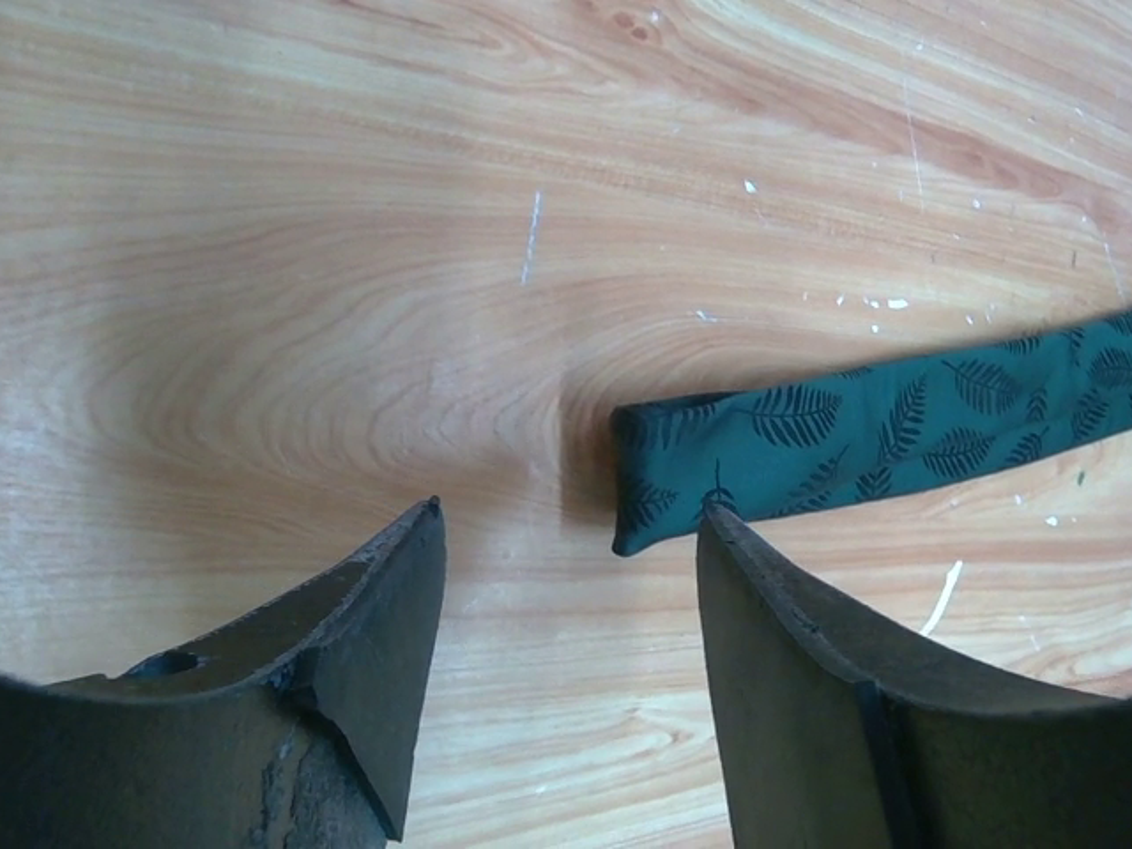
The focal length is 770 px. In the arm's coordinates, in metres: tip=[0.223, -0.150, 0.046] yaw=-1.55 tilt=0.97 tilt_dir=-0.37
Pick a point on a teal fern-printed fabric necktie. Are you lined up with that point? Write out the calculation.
Teal fern-printed fabric necktie: pixel (894, 428)
Spot straight below the gripper: (491, 500)
Offset right in the image ~ 0.129 m
Offset up in the image ~ 0.017 m
Image right, in the arm's axes = (cos(yaw), sin(yaw)) = (cos(-1.55), sin(-1.55)) = (0.021, -1.000)
Image up, in the arm's axes = (-sin(yaw), cos(yaw)) = (1.000, 0.021)
Move = offset right * image right + offset up * image up = 0.129 * (0.021, -1.000) + 0.017 * (1.000, 0.021) = (0.020, -0.129) m
Goal = tip + move = (0.223, -0.150) + (0.020, -0.129) = (0.243, -0.279) m
Distance to move = sqrt(0.020**2 + (-0.129)**2) = 0.131 m
Lined up (within 0.02 m)? 0.131 >= 0.02, so no
